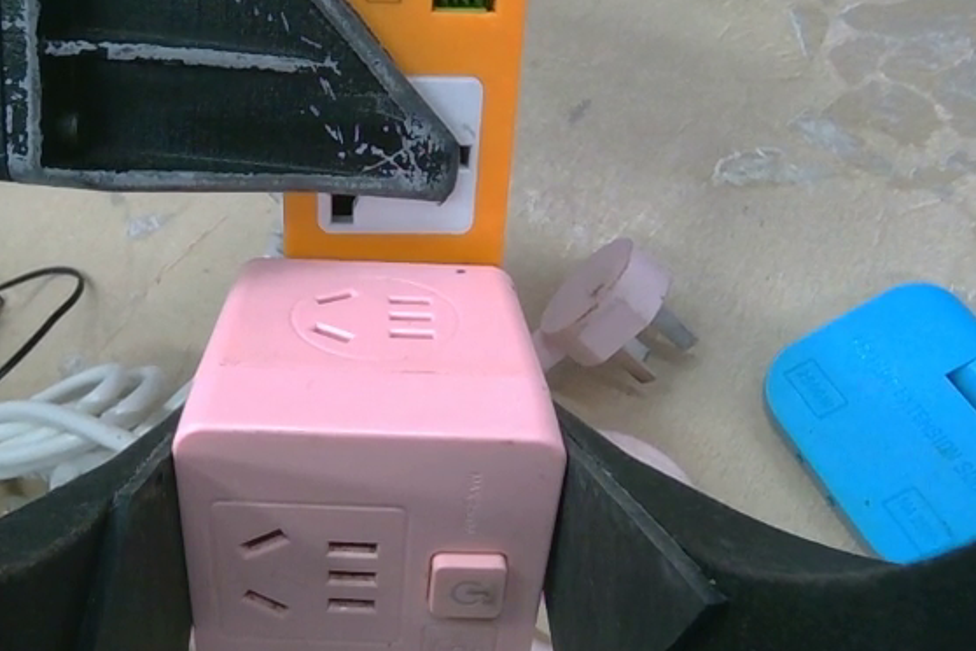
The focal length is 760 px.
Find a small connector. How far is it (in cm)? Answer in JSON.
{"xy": [606, 314], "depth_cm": 20.6}
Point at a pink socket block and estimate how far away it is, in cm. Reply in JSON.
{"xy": [369, 445], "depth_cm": 10.9}
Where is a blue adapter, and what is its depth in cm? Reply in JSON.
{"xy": [947, 454], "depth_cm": 18.3}
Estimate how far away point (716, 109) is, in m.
0.252
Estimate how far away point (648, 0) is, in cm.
27.6
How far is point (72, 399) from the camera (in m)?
0.293
